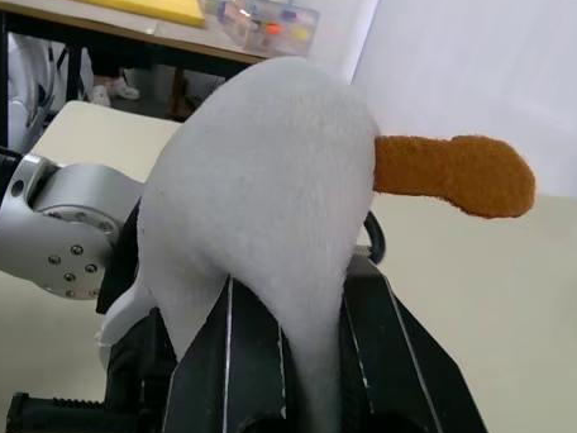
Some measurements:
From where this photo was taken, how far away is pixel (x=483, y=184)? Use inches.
3.4 in
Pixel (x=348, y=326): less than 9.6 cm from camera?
yep
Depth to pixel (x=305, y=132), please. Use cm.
8.2 cm
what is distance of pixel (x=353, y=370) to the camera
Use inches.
2.4 in
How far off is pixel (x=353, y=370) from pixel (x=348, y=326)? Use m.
0.006 m
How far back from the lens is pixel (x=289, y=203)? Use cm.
7.6 cm
